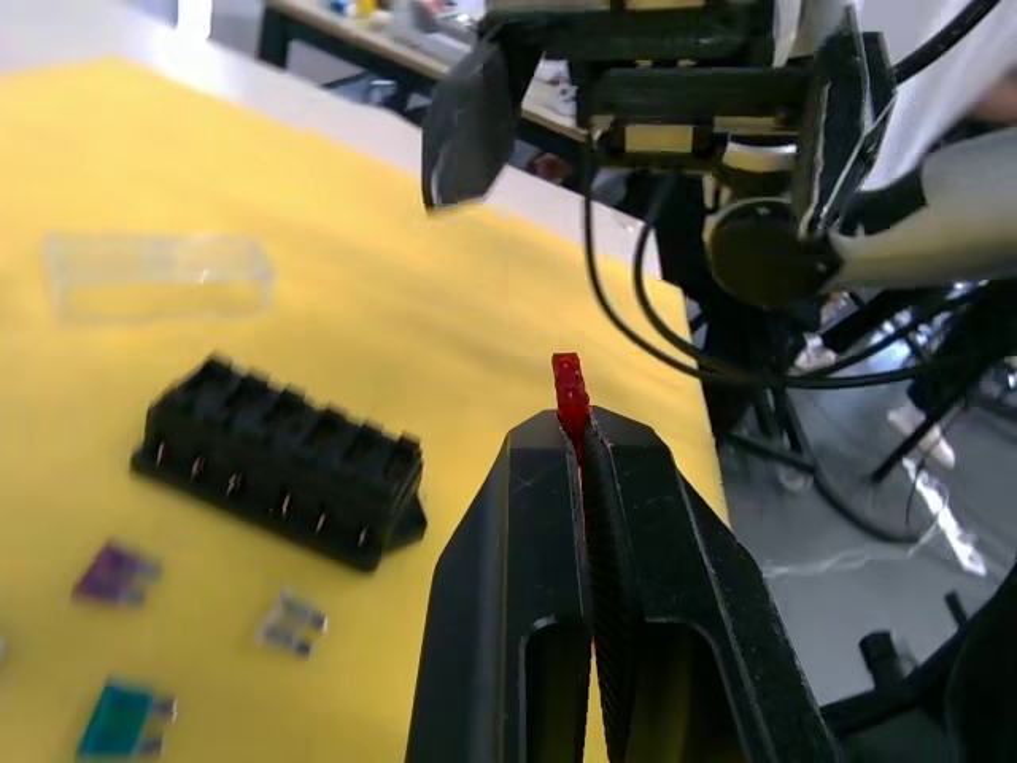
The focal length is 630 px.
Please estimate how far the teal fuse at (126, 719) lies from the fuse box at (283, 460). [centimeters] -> 9 cm
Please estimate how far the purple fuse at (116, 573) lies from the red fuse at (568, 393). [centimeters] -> 18 cm
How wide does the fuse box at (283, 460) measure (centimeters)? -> 5 cm
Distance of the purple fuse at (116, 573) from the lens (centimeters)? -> 19 cm
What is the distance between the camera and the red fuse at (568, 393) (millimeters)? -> 95 mm
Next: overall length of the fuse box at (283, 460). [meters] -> 0.11 m
